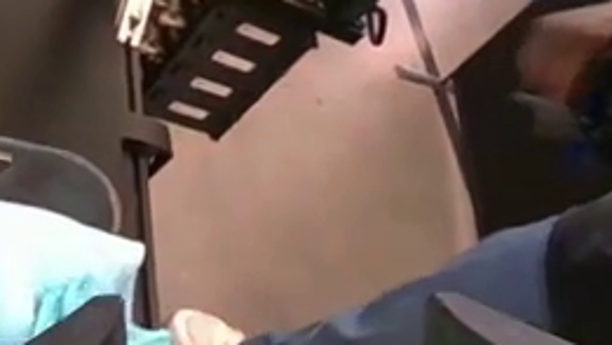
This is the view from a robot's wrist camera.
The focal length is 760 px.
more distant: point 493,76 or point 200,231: point 493,76
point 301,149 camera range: 2.1m
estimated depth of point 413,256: 2.1m
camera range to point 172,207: 1.7m
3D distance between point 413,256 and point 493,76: 0.7m
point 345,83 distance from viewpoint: 2.4m
